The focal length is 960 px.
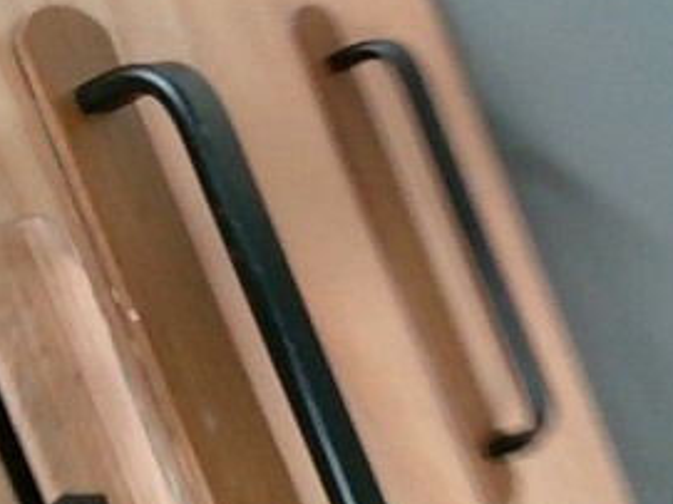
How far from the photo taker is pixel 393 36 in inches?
16.72

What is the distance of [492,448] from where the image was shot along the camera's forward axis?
1.210 feet

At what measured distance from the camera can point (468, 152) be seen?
45.5 centimetres

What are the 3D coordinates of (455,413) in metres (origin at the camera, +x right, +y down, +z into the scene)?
(0.044, 0.059, 0.354)

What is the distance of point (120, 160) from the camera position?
240mm

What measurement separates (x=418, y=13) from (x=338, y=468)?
11.16 inches

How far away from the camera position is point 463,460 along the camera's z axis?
0.348 meters

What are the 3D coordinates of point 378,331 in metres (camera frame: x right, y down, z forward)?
(0.015, 0.027, 0.328)

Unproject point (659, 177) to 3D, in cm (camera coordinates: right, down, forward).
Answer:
(15.4, -3.5, 44.2)

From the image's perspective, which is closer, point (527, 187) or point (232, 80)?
point (232, 80)

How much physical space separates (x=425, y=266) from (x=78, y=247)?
17.5 centimetres

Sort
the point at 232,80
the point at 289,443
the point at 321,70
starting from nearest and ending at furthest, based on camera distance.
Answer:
the point at 289,443, the point at 232,80, the point at 321,70

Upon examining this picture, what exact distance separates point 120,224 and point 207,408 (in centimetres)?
4.8

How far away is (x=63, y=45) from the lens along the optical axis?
0.236 metres

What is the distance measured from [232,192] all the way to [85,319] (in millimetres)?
42

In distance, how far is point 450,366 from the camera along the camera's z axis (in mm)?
364

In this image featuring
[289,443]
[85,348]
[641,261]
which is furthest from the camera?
[641,261]

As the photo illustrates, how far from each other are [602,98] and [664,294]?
0.330 ft

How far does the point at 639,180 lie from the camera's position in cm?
44.7

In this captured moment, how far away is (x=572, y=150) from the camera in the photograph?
460 millimetres

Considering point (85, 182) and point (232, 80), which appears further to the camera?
point (232, 80)

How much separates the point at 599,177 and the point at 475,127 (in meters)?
0.066

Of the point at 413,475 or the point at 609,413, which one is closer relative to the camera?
the point at 413,475
